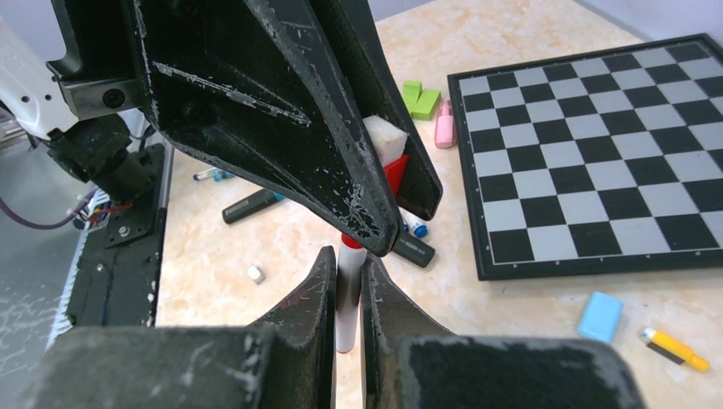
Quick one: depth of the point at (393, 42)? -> 646 mm
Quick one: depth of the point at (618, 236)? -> 325 mm
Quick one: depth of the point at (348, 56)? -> 94 mm
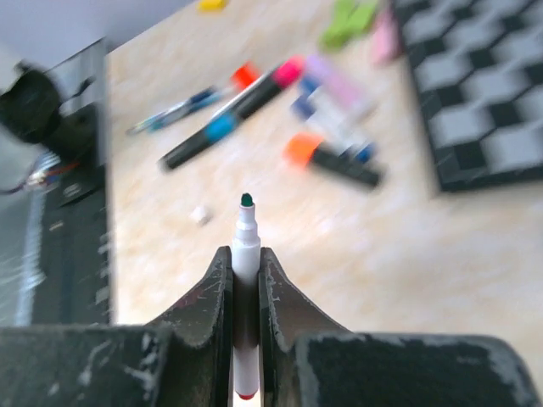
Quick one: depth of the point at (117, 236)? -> 446 mm
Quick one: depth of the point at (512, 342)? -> 258 mm
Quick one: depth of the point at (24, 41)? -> 694 mm
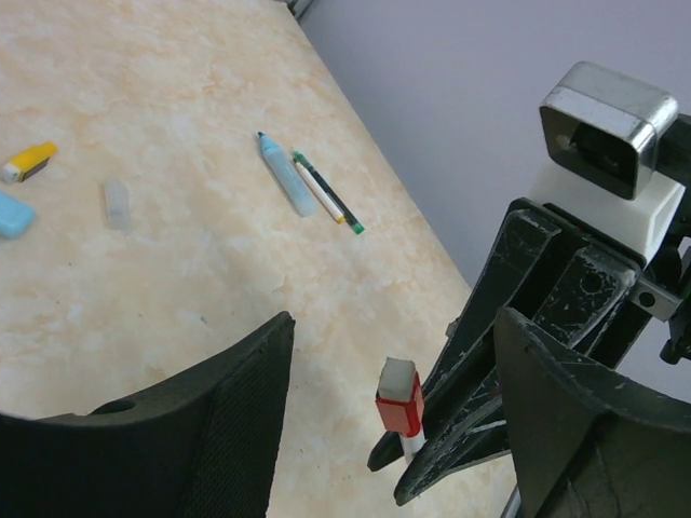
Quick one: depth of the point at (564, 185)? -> 191 mm
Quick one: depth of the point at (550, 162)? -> 196 mm
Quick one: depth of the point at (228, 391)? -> 92 mm
